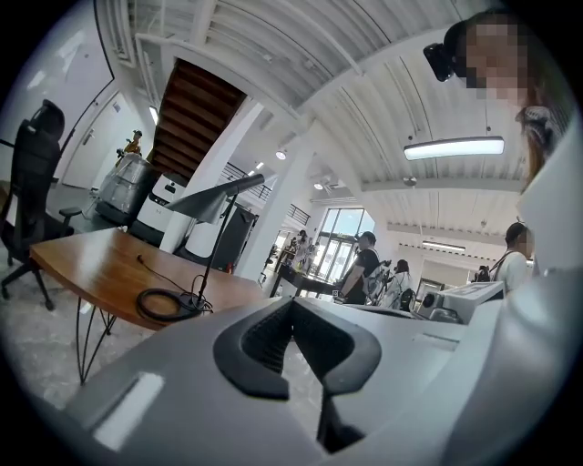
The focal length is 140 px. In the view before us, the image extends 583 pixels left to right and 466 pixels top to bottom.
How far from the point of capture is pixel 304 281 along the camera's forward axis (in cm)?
152.7

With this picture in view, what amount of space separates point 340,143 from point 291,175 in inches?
45.79

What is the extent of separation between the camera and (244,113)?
1.348 m

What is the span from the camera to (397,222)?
3.414 metres

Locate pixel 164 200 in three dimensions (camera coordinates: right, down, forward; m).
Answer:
(-1.777, -0.441, 1.517)

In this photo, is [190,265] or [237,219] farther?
[237,219]

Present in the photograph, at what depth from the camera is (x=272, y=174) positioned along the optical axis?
7.376 metres

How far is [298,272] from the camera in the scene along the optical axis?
5.405 feet

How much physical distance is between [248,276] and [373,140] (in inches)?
96.98

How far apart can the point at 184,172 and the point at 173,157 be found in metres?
0.407

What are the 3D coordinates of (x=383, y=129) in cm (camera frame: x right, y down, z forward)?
(122.8, -135.7, 136.5)

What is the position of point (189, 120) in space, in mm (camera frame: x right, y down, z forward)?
(-1729, -1907, 1637)

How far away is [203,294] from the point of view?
0.520m

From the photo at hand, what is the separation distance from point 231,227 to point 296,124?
1.659 metres

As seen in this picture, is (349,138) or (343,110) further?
(349,138)

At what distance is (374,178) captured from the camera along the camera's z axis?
232.6 centimetres

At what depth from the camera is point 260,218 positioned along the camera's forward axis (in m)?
1.558

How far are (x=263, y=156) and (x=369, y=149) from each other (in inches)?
242.26

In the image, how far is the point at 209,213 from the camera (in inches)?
13.56

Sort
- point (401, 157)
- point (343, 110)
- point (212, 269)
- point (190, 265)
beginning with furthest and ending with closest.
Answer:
point (401, 157)
point (343, 110)
point (212, 269)
point (190, 265)

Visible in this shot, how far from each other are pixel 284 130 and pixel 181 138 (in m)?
5.122

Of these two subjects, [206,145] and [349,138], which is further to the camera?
[206,145]

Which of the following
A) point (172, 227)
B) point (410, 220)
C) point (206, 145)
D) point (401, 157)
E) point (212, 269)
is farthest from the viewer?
point (410, 220)
